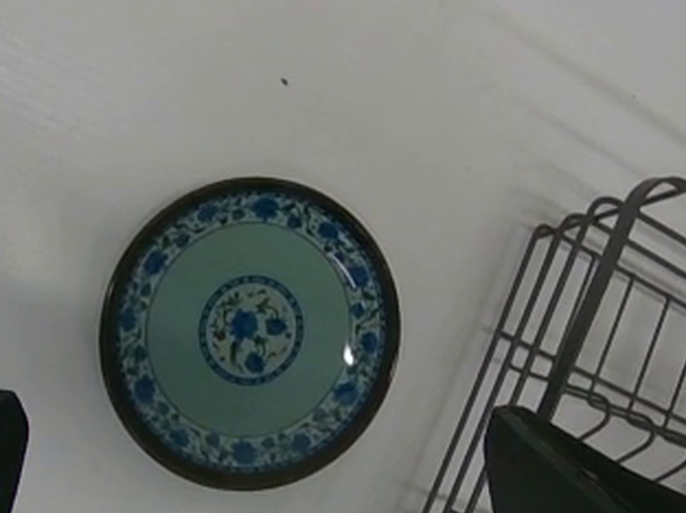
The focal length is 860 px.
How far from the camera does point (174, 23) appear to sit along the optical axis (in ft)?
1.319

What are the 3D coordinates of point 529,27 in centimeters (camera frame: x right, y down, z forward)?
(10.0, -12.3, 48.3)

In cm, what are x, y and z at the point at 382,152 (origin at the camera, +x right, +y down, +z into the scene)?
(2.0, -5.3, 44.9)

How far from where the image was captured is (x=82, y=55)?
0.385m

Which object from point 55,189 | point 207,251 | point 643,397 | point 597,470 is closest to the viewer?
point 597,470

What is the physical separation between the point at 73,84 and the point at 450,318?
227 millimetres

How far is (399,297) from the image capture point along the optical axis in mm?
457

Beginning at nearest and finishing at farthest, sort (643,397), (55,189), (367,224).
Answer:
(55,189) → (367,224) → (643,397)

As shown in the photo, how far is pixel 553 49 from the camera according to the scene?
490 millimetres

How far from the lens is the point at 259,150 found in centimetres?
42.2

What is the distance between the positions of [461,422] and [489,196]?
12.4cm

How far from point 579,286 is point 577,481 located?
16.34 inches

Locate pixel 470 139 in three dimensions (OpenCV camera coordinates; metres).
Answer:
(0.067, -0.062, 0.471)

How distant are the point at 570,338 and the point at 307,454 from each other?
0.466ft

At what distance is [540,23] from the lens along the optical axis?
19.13 inches

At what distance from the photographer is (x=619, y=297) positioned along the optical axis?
0.516 m

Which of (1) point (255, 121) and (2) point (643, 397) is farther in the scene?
(2) point (643, 397)

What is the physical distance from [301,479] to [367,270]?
0.112 m

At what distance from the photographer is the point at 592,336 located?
1.666 feet

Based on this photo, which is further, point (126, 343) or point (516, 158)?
point (516, 158)

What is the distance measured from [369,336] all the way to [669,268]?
204 mm

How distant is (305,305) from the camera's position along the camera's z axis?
1.413 feet

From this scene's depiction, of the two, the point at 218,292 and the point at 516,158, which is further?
the point at 516,158
